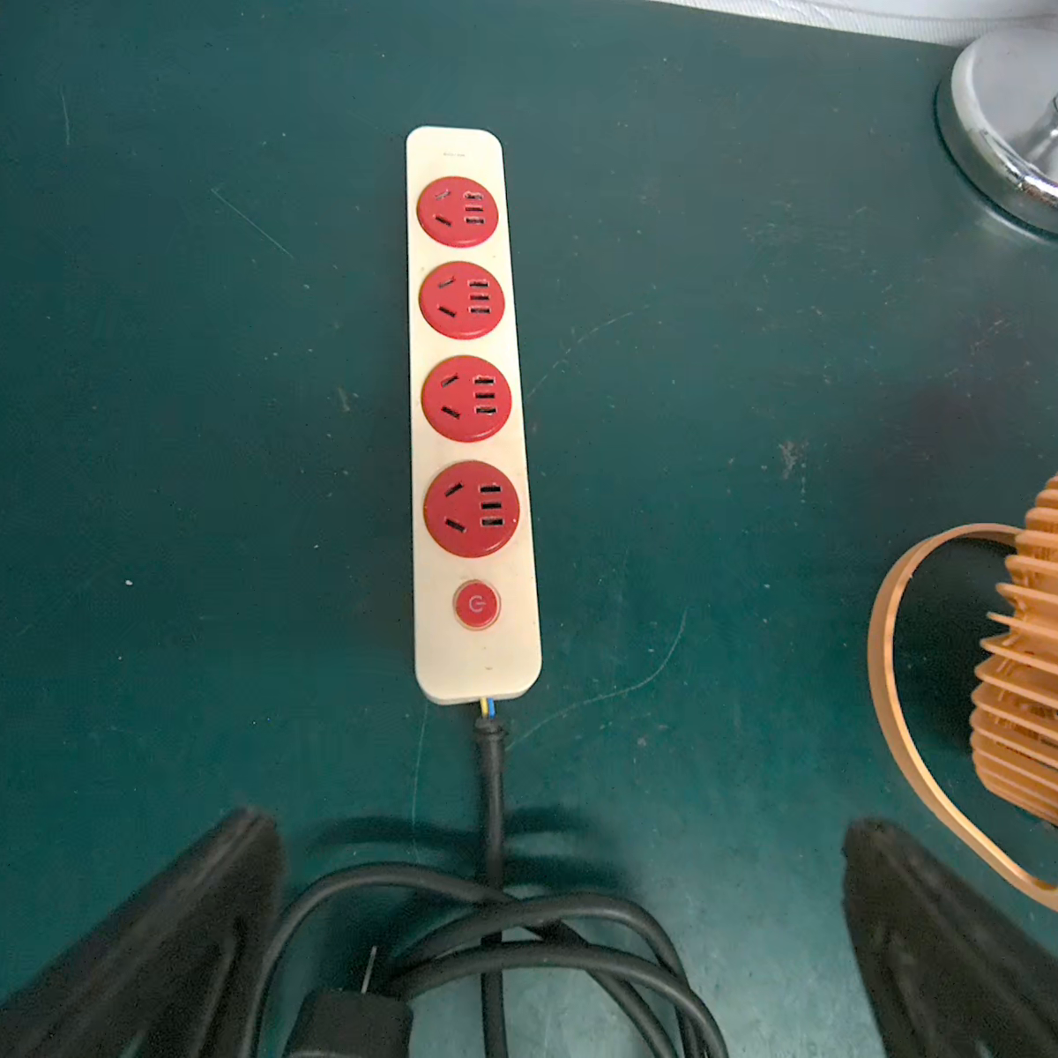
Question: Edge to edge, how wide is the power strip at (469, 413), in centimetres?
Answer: 4.4

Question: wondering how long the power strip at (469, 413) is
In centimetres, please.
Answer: 23.4

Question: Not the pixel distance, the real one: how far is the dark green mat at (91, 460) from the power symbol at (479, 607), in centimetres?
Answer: 16.8

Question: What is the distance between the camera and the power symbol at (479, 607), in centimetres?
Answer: 21.5

